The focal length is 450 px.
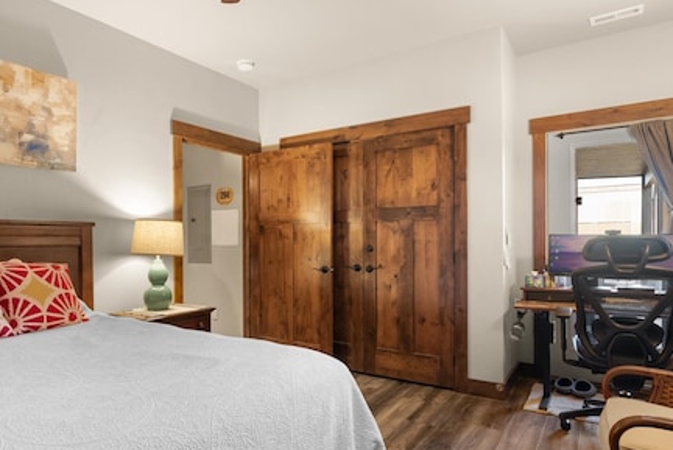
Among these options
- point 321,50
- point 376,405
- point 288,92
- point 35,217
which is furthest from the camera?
point 288,92

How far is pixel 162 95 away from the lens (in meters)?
3.54

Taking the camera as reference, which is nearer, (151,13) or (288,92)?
(151,13)

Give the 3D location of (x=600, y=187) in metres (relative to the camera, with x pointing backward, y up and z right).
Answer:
(-3.87, 0.27, 2.02)

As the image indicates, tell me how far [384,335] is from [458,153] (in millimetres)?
1591

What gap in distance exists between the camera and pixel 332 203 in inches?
162

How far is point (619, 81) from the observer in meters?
3.79

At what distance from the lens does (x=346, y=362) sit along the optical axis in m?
4.06

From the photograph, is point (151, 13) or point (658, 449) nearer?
point (658, 449)

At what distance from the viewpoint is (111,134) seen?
3113 millimetres

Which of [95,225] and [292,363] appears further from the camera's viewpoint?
[95,225]

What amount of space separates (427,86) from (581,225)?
1.64m

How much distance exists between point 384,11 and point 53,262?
273 centimetres

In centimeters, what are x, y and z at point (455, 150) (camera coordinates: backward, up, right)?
(-367, 56, 89)

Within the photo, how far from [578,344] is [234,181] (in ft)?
11.8

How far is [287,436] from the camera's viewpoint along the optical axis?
3.96ft

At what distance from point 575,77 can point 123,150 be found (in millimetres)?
3540

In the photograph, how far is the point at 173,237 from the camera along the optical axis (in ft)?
9.95

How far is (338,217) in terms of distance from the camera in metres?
4.22

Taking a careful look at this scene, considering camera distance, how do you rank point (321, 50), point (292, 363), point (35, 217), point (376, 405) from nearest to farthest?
point (292, 363) → point (35, 217) → point (376, 405) → point (321, 50)

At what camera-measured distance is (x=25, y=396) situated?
1.06 meters

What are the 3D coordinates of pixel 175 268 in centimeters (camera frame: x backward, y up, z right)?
(-356, -36, -134)

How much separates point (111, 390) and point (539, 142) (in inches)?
150
